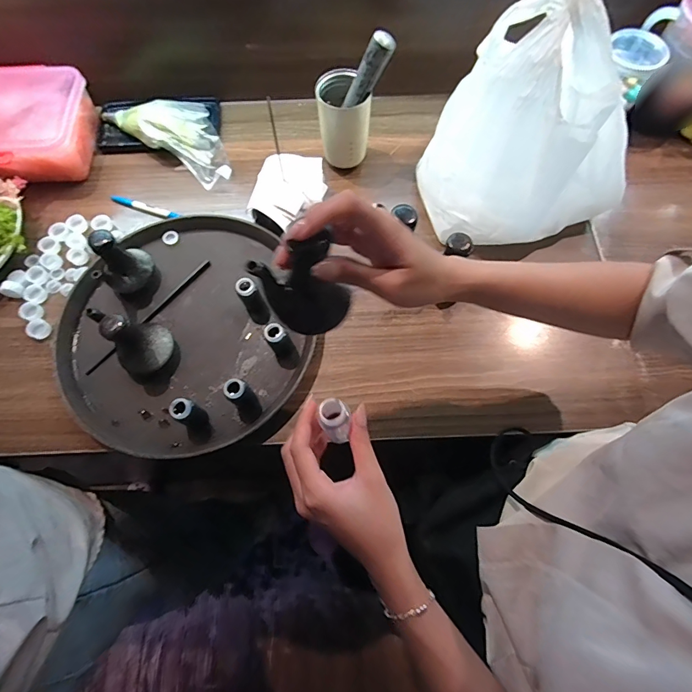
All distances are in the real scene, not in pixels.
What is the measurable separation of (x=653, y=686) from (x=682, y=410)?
0.512ft

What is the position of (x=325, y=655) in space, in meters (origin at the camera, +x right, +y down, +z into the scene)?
(-0.058, 0.867, 1.131)

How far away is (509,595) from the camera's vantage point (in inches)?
14.83

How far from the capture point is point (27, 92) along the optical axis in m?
0.601

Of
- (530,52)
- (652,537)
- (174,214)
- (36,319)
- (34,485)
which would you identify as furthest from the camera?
(174,214)

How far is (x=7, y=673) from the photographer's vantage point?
355mm

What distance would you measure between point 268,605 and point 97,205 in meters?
1.105

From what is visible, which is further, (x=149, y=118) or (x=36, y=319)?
(x=149, y=118)

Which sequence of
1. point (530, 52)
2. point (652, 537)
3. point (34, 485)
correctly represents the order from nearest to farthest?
1. point (652, 537)
2. point (530, 52)
3. point (34, 485)

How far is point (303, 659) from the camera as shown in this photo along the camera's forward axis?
44.33 inches

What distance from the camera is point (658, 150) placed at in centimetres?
66.5

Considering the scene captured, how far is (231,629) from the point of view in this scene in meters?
1.158

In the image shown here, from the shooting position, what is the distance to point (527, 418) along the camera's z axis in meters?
0.514

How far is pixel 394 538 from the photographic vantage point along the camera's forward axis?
1.061ft

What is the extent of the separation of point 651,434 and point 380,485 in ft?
0.637

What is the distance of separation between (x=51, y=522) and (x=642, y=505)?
56.0 centimetres

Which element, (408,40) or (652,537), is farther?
(408,40)

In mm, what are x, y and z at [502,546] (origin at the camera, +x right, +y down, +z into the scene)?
(149, 191, 384)

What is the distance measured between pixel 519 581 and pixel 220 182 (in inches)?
25.85

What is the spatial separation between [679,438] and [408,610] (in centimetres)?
22.2

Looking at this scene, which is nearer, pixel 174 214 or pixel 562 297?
pixel 562 297

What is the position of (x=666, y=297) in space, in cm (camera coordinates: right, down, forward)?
(25.6, -3.8, 32.2)

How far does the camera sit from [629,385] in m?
0.521
